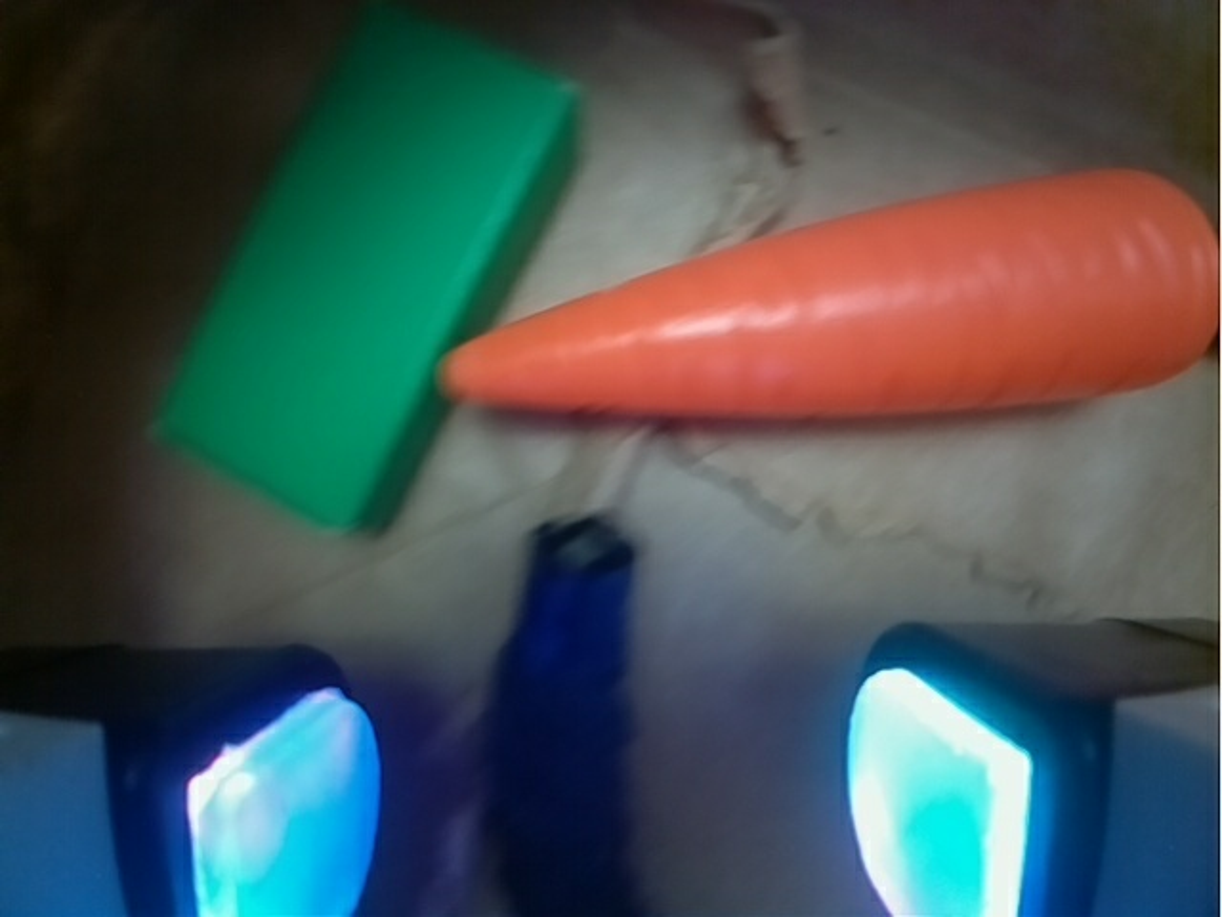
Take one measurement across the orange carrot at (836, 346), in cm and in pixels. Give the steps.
True size ≈ 2.3 cm
Edge pixels: (815, 224), (849, 419)
Size in pixels = √((849 - 815)² + (419 - 224)²) = 198 px
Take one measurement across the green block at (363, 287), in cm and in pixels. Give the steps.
True size ≈ 6.1 cm
Edge pixels: (257, 490), (491, 46)
Size in pixels = √((491 - 257)² + (490 - 46)²) = 502 px
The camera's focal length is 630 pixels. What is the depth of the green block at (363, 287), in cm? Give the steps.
Distance from the camera = focal length × true size / size in pixels = 630 × 6.1 / 502 = 7.7 cm
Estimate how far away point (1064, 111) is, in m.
0.088
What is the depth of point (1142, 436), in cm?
8.9
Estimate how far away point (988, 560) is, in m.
0.090
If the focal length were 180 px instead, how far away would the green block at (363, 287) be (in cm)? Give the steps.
Distance from the camera = focal length × true size / size in pixels = 180 × 6.1 / 502 = 2.2 cm
